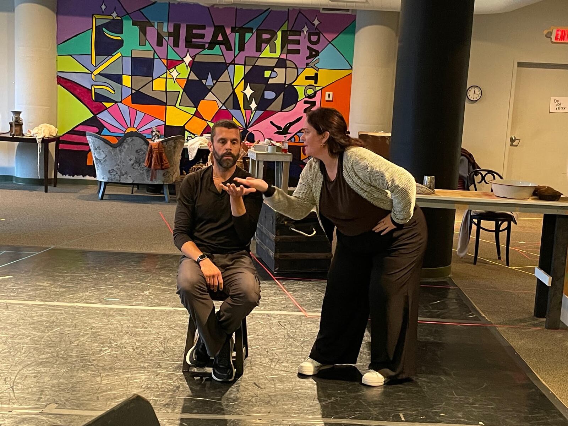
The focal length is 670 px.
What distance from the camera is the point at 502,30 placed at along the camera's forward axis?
9.47 meters

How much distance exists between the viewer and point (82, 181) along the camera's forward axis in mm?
10094

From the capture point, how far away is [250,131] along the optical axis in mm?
10086

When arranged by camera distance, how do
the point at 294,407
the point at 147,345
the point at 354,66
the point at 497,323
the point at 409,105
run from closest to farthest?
the point at 294,407, the point at 147,345, the point at 497,323, the point at 409,105, the point at 354,66

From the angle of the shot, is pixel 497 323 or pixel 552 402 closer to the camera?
pixel 552 402

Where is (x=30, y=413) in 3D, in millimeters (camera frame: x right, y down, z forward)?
(-1076, 848, 2838)

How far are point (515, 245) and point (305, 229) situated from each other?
2928mm

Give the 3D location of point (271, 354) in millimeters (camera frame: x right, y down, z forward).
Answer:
(-69, 771, 3646)

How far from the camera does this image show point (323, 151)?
10.2 feet

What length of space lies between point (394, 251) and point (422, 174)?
82.6 inches

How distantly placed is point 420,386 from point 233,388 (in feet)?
3.03

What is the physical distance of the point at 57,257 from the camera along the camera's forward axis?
18.3 feet

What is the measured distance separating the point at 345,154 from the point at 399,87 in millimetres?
2394

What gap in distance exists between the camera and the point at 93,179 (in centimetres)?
1010

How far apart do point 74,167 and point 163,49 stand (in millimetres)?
2214

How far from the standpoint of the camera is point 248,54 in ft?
32.5

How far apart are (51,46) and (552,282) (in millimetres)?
7827

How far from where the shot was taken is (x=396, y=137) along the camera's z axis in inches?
211

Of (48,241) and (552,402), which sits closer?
(552,402)

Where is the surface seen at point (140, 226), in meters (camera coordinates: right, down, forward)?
(-1.53, 0.14, 7.15)

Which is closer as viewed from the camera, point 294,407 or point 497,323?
point 294,407

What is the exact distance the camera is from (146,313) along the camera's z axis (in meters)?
4.24

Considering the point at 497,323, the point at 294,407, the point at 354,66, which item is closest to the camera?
the point at 294,407
